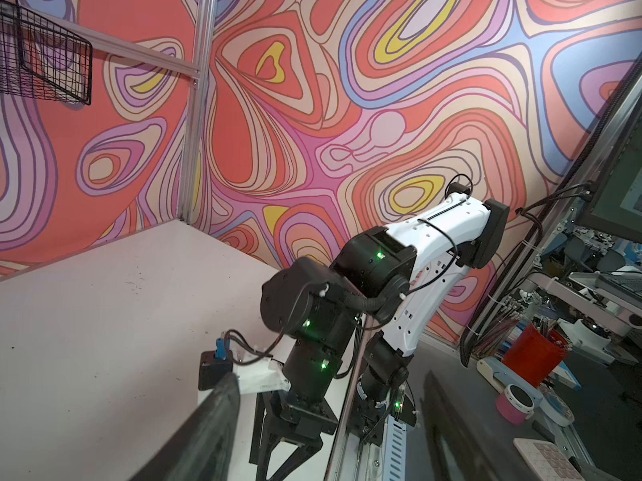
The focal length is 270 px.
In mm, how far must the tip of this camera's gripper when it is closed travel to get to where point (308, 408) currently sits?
218

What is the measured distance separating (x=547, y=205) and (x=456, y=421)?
0.762 metres

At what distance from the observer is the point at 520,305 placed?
0.735 m

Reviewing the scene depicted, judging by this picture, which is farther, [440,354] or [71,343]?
[440,354]

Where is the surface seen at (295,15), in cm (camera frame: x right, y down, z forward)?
(-6.4, -54.5, 69.0)

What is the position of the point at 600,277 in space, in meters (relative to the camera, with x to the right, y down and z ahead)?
(0.494, 0.061, 0.460)

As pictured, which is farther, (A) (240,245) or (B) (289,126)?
(A) (240,245)

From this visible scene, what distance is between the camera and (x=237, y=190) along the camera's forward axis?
909 millimetres

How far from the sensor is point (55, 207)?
631 mm

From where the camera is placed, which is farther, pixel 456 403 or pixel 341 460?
pixel 456 403

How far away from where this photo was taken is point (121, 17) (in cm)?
59.6

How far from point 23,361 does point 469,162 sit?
0.949 metres

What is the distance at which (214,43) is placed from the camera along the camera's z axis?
31.01 inches

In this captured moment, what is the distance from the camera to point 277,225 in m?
0.898

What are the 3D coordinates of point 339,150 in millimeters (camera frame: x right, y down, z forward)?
(52, -238, 754)

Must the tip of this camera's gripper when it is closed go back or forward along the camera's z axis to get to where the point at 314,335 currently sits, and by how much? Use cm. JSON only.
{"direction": "forward", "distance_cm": 18.1}

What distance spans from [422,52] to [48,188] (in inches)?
34.95

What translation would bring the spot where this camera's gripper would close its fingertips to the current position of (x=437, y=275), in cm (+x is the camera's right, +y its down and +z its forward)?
(20.2, 0.8, 37.3)

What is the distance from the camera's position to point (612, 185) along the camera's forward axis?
473 mm

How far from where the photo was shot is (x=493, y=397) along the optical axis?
688mm

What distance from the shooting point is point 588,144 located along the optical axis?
0.569 meters

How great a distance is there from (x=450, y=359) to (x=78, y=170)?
1056mm

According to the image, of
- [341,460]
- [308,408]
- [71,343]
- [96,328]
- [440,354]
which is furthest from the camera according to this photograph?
[440,354]

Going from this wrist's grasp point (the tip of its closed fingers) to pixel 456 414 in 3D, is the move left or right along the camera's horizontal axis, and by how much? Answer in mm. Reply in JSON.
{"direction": "right", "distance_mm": 35}

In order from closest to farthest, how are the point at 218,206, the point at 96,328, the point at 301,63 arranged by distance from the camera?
the point at 96,328 < the point at 301,63 < the point at 218,206

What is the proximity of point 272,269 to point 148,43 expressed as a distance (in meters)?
0.635

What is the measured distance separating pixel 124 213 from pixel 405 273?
0.828m
